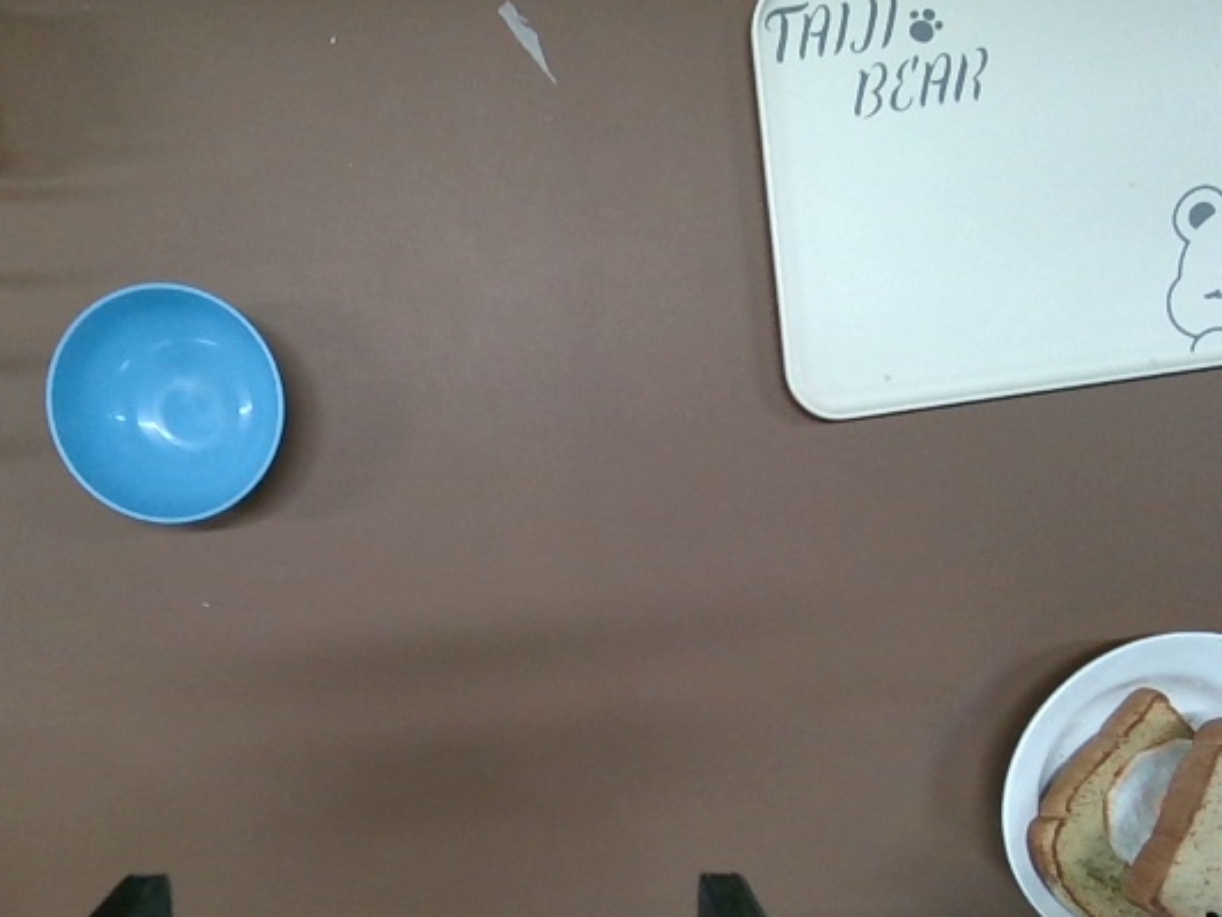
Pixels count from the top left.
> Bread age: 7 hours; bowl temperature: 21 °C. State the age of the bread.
The bread is 7 hours old.
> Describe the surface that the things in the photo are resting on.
They are resting on a plain, smooth brown surface.
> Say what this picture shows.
The picture shows a brown surface with a blue bowl, a pale board-like item with bear artwork, and a white plate of bread, seen from above with gripper tips at the bottom edge.
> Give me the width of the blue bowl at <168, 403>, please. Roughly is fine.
0.14 m.
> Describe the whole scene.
An empty blue bowl sits on the left of a brown surface, and a pale mat or tray printed with "TAIJI BEAR", a paw print and a cartoon bear is partly in view at the upper right. A white plate holding bread slices with a whitish round item between them is cut off at the lower right. Two dark gripper tips show at the bottom edge, and a small pale scrap lies near the top.
